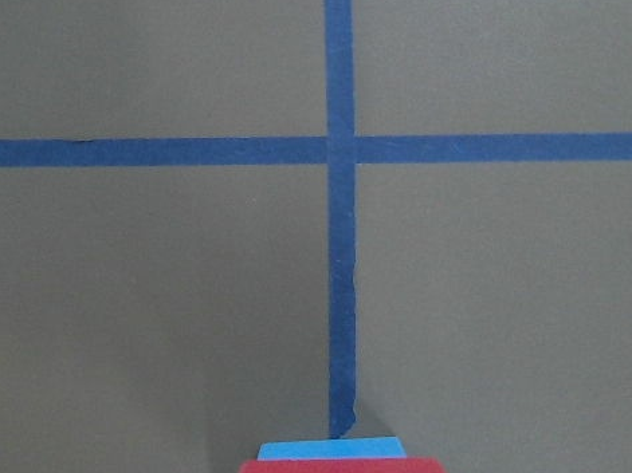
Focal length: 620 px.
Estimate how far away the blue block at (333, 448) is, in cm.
21.7
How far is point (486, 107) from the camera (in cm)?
22.5
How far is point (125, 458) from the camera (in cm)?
22.8
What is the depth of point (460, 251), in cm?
22.5
